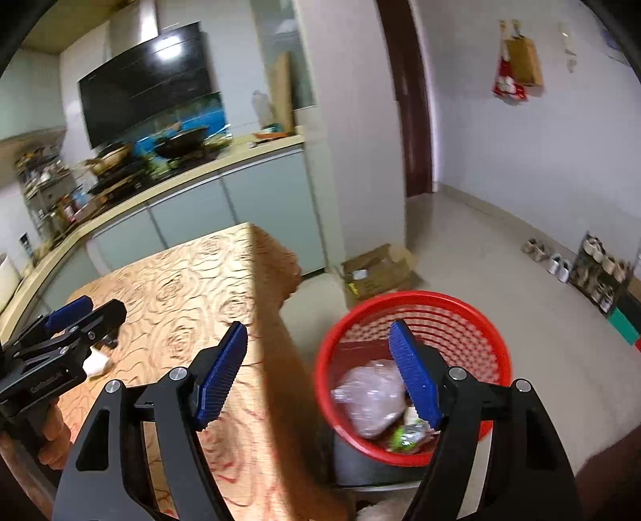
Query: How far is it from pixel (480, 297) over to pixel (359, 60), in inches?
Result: 46.3 inches.
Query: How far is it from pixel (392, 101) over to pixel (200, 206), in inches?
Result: 35.2 inches.
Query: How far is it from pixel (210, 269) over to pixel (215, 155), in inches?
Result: 35.1 inches.
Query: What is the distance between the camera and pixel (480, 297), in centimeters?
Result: 103.6 centimeters.
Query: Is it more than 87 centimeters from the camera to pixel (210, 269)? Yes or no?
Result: No.
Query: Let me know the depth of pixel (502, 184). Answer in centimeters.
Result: 141.1 centimeters.
